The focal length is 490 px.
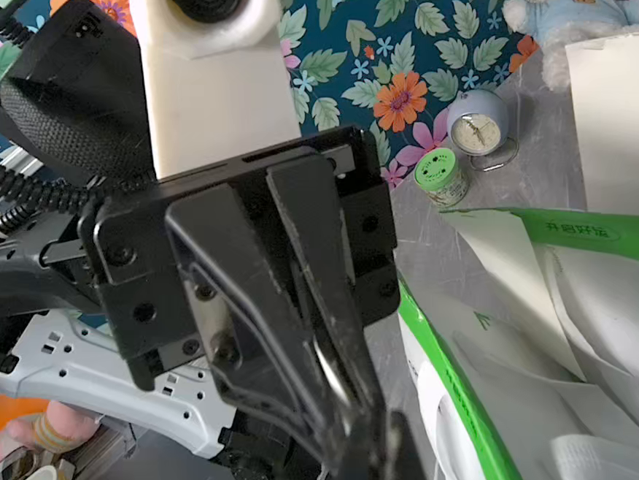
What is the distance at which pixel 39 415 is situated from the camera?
90.3cm

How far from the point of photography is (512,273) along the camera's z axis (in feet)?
1.069

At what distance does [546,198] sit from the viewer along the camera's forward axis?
0.601 meters

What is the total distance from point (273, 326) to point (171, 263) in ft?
0.168

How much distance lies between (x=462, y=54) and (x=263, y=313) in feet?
2.525

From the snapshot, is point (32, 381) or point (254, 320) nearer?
point (254, 320)

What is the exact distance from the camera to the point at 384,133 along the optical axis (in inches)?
31.86

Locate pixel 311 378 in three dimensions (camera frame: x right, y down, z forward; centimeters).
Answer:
(-0.1, 2.8, 11.5)

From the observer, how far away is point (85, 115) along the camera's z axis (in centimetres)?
21.0

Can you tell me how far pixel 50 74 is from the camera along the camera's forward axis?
201 mm

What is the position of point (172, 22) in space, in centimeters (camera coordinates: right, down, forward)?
(-3.7, -5.2, 12.3)

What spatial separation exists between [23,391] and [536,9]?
2.332 feet

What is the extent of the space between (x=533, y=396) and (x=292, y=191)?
0.222 metres

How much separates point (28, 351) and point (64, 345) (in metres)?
0.025

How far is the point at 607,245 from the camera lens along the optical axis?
0.261 m

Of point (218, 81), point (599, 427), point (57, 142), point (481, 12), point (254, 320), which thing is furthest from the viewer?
point (481, 12)

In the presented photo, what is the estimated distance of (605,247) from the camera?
26.3 cm

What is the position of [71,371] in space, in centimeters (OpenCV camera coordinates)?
(-20.3, 9.7, 45.1)

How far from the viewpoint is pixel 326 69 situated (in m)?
0.728

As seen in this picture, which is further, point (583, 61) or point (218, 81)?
point (583, 61)

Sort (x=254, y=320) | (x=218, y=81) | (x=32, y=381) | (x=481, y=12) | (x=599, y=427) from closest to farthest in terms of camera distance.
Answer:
(x=254, y=320) < (x=218, y=81) < (x=599, y=427) < (x=32, y=381) < (x=481, y=12)

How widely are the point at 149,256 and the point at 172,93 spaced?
4.6 centimetres
